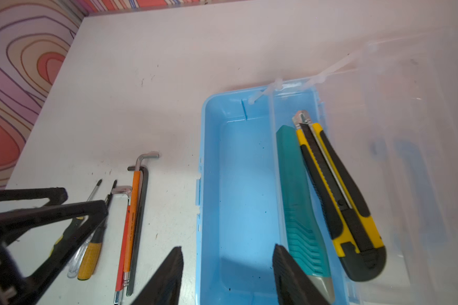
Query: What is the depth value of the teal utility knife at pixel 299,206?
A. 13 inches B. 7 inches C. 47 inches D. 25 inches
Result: B
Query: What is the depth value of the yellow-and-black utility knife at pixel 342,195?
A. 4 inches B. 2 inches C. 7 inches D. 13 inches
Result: C
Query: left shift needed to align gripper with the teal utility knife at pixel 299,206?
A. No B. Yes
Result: A
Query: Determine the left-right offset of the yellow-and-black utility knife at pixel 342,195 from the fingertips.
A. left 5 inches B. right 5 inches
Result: B
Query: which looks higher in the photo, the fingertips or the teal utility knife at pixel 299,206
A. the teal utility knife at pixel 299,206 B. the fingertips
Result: A
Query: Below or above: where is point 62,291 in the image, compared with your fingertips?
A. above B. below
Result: B
